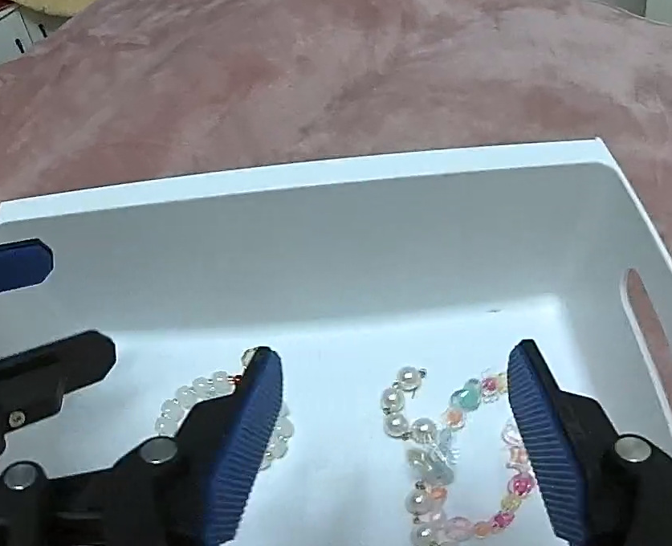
Work out how far point (47, 104) is from the camera's viewpoint. It's about 546 millimetres away.
How far into the scene is the white bin near (307, 206), counting from the camera? It's 196 millimetres away.
How distant is point (417, 446) from point (435, 55)? Looks like 341 millimetres.
distance camera the pink bed near (397, 68) It's roughly 404 millimetres from the lens.
